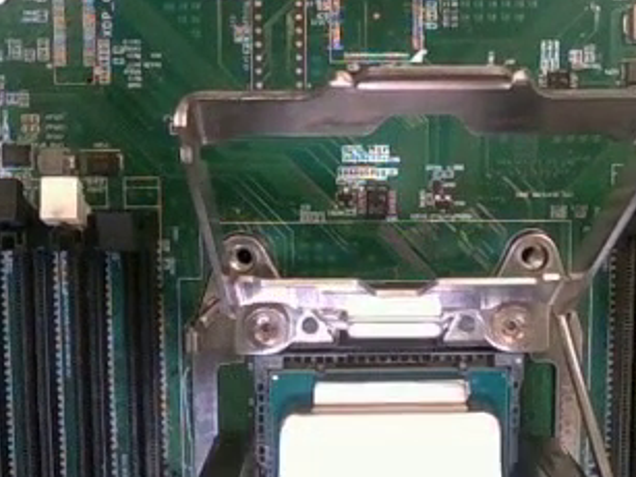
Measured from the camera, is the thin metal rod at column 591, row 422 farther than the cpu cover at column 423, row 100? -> yes
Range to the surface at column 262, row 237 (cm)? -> 15.6
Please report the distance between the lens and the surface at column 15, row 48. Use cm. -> 15.3
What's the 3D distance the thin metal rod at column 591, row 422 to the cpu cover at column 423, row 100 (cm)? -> 8.9
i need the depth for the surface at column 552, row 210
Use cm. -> 15.6
